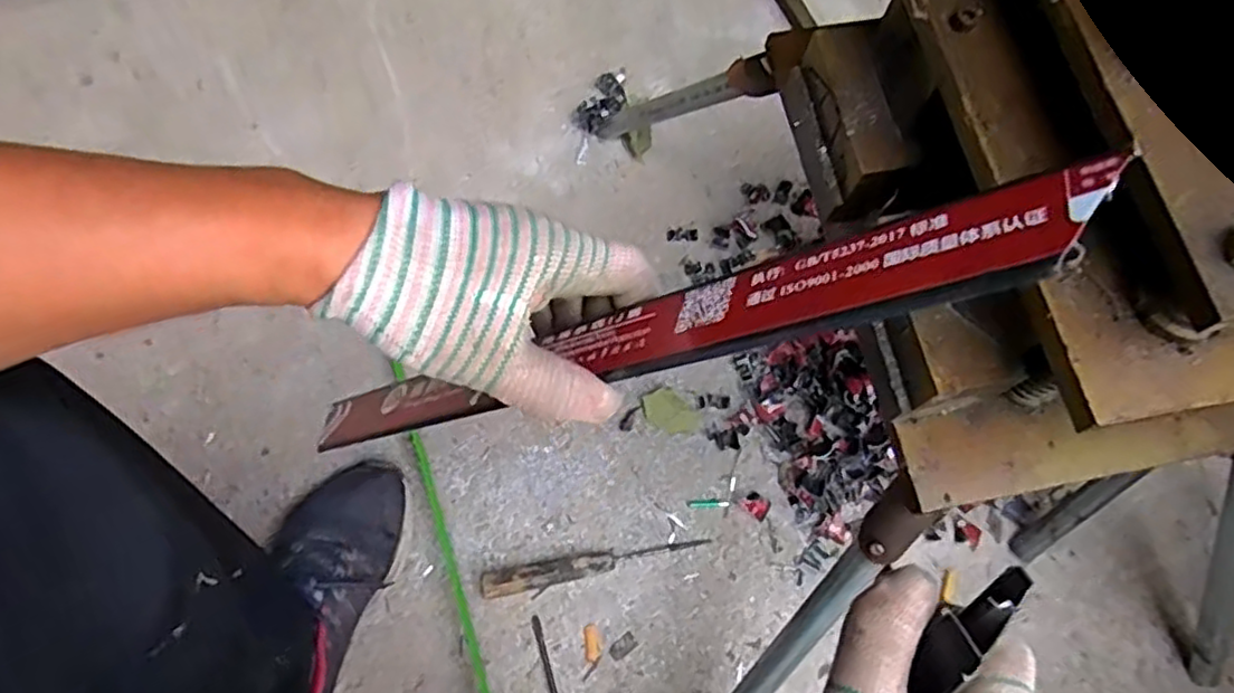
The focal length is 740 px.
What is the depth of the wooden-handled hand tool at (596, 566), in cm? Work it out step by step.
Edge pixels: (478, 586), (711, 542)
True size across the line of sight ≈ 22.8 cm
Size in the image = √((711 − 478)² + (586 − 542)²) = 237 px
Distance from the camera = focal length × true size / size in the image = 740 × 22.8 / 237 = 71.2 cm
